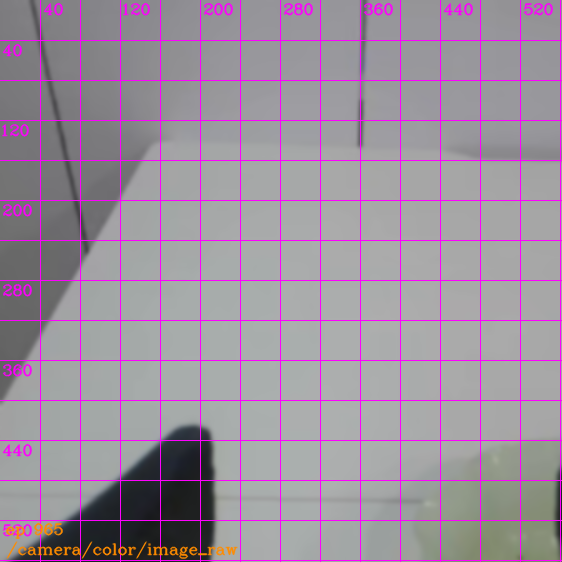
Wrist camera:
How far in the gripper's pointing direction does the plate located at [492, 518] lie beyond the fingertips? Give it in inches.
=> 11
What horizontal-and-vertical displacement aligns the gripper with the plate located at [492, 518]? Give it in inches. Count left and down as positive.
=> -3, 10
